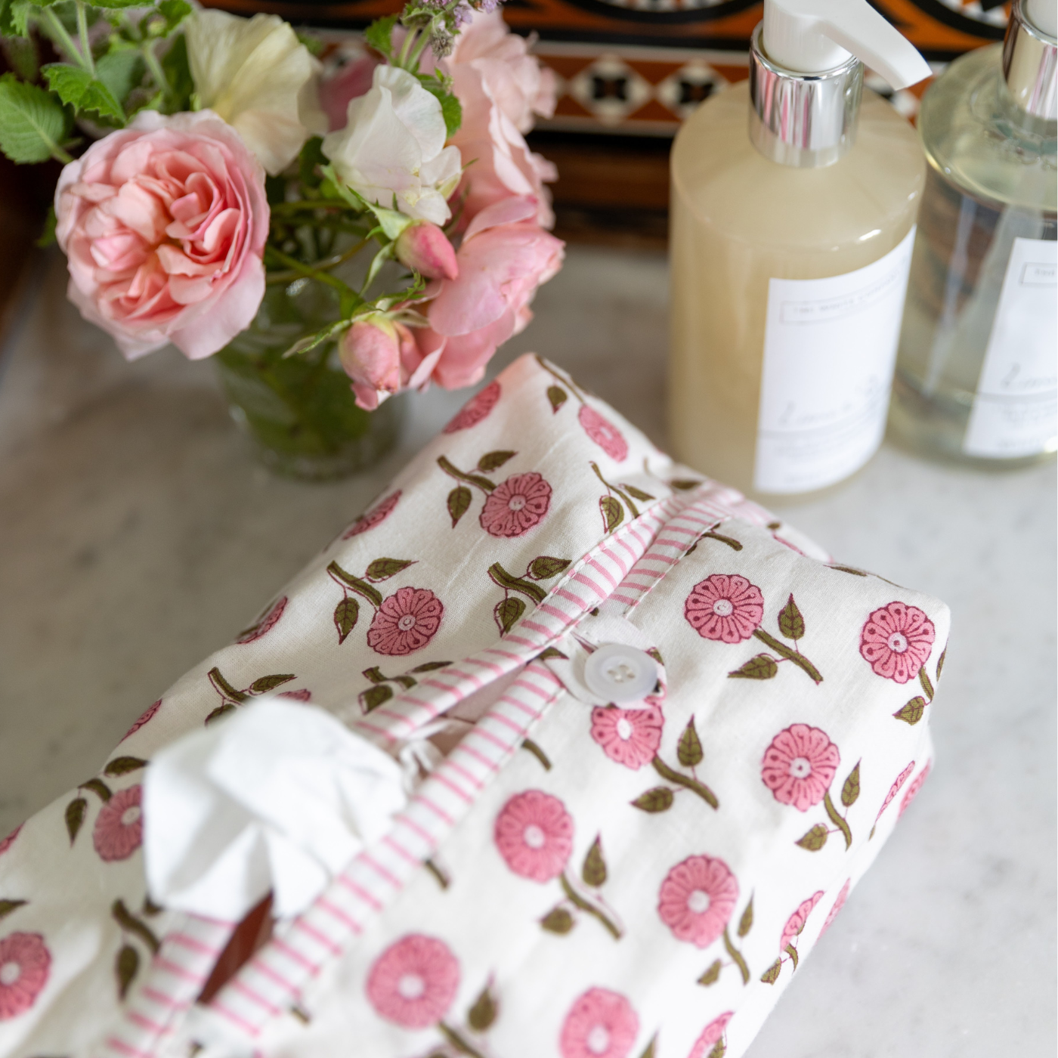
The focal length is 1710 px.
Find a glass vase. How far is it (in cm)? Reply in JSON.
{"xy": [301, 391], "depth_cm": 53.0}
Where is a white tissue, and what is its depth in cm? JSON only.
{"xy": [264, 808], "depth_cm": 37.3}
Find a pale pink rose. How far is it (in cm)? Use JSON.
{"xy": [165, 233], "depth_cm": 44.3}
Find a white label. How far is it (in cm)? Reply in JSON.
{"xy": [827, 372], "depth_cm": 50.4}
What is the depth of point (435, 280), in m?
0.463
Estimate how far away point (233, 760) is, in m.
0.372
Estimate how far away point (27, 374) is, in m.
0.614
